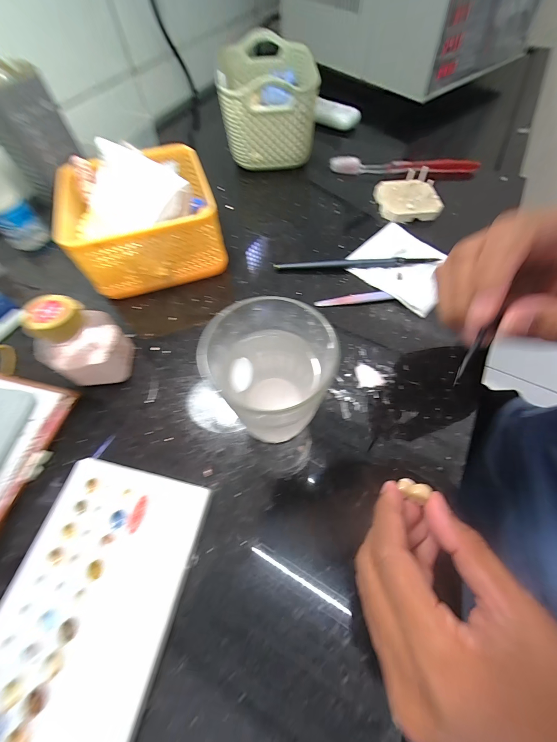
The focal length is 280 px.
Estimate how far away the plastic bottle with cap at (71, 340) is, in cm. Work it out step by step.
Edges: (23, 318), (132, 367)
Physical size across the line of sight ~ 8.9 cm
Size in the image = sqrt((132 - 23)**2 + (367 - 318)**2) = 120 px
Distance = focal length * physical size / size in the image = 280 * 8.9 / 120 = 20.8 cm
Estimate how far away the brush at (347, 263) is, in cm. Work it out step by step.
Edges: (273, 266), (440, 261)
Physical size across the line of sight ~ 17.2 cm
Size in the image = sqrt((440 - 273)**2 + (266 - 261)**2) = 167 px
Distance = focal length * physical size / size in the image = 280 * 17.2 / 167 = 28.8 cm
